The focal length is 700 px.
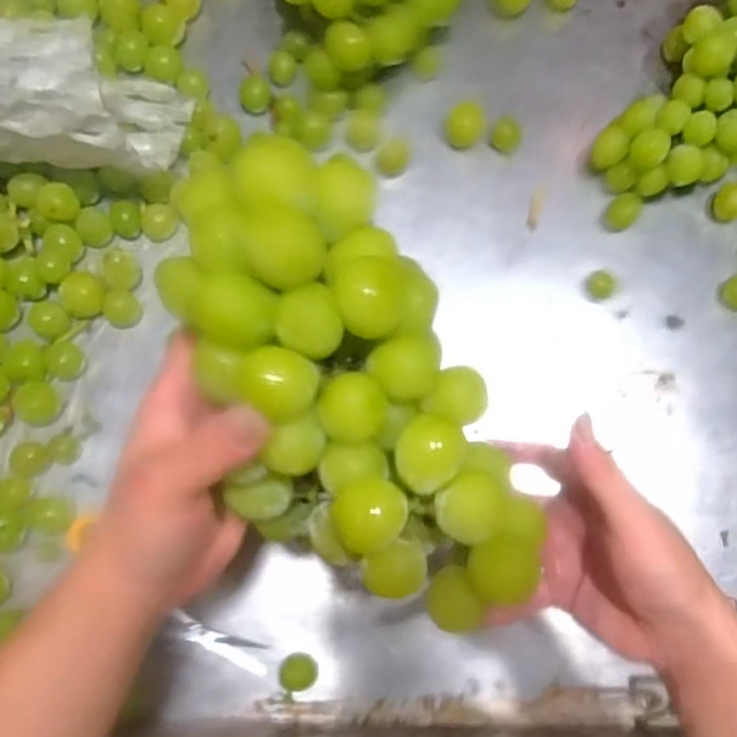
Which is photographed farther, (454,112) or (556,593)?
(454,112)

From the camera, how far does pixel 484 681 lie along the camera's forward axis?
45.1 cm

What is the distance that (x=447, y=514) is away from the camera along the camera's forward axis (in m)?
0.24

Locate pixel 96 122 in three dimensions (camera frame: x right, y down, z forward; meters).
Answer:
(-0.152, -0.135, 0.425)

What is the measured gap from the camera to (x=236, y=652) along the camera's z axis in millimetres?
442

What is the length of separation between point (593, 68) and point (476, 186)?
132mm

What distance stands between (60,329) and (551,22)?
1.399ft

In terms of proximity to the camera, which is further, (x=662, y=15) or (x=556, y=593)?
(x=662, y=15)

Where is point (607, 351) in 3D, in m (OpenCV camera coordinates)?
(0.177, -0.010, 0.509)

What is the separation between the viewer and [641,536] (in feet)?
0.95

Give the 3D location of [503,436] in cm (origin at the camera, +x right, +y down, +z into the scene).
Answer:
(9.9, 5.2, 49.7)

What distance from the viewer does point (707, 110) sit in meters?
0.48

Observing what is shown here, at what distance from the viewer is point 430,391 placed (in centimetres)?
25.1

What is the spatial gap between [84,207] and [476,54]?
0.31m

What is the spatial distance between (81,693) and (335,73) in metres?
0.41

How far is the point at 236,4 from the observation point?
55.9 centimetres

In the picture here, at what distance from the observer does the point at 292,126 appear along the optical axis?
529 millimetres

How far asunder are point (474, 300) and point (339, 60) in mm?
182

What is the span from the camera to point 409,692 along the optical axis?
1.479 ft

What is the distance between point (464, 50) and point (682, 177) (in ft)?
0.64
